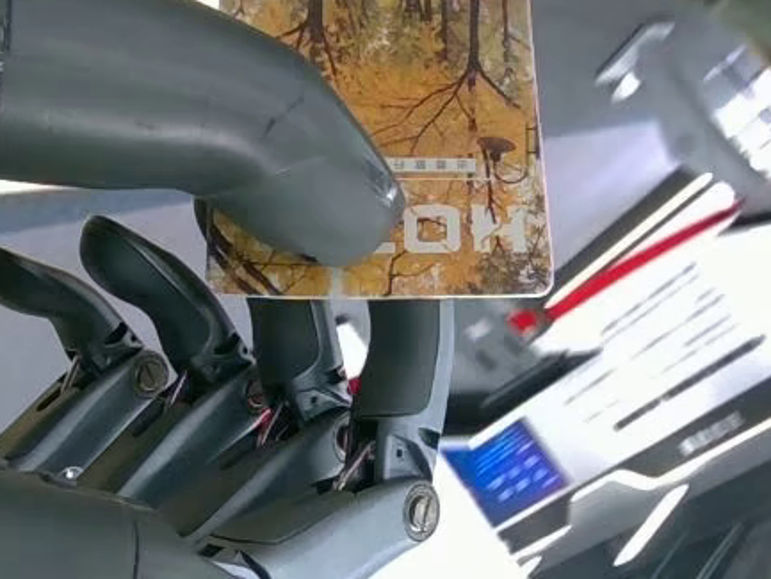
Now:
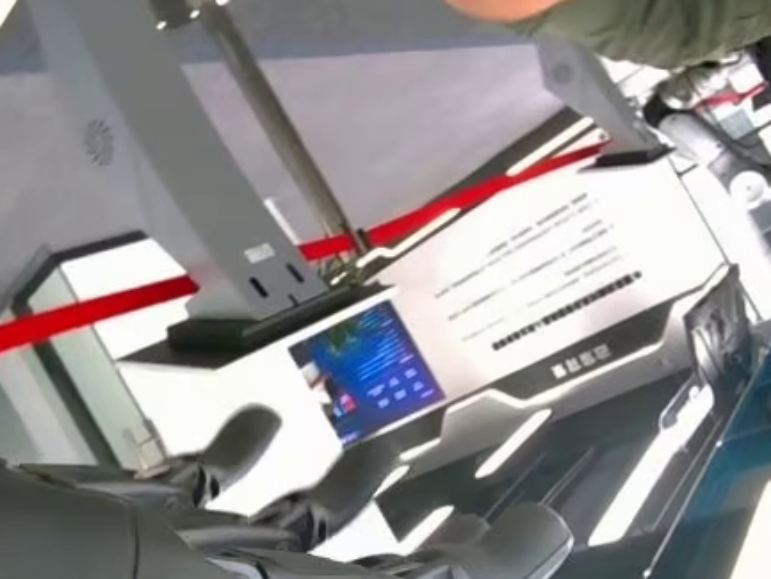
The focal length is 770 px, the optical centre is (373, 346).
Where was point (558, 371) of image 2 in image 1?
[688, 445]
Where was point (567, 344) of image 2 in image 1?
[695, 417]
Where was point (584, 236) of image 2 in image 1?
[699, 305]
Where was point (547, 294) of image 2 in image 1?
[667, 368]
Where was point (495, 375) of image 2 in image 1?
[621, 455]
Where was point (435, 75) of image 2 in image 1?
[547, 165]
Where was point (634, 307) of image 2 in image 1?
[763, 371]
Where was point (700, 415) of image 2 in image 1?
out of view
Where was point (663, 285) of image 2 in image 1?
out of view
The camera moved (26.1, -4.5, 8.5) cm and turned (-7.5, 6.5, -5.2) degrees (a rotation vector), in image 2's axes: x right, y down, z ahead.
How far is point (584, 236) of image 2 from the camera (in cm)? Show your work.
In image 1: (699, 305)
Lens distortion: small
Without the rotation = (699, 305) rotated by (7.5, -6.5, 5.2) degrees = (611, 232)
Disparity in x = 611 − 584 = 27 px
Pixels from centre = 611 − 373 = 238 px
Depth = (focal length × move right − pixels from centre × move ahead) ÷ disparity = (770 × 26.1 − 238 × 8.5) ÷ 27 = (20097 − 2023) ÷ 27 = 18074 ÷ 27 = 669.4 cm
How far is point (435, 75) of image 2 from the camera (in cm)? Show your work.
In image 1: (547, 165)
Lens distortion: small
Without the rotation = (547, 165) rotated by (7.5, -6.5, 5.2) degrees = (483, 73)
Disparity in x = 483 − 435 = 48 px
Pixels from centre = 483 − 373 = 110 px
Depth = (focal length × move right − pixels from centre × move ahead) ÷ disparity = (770 × 26.1 − 110 × 8.5) ÷ 48 = (20097 − 935) ÷ 48 = 19162 ÷ 48 = 399.2 cm
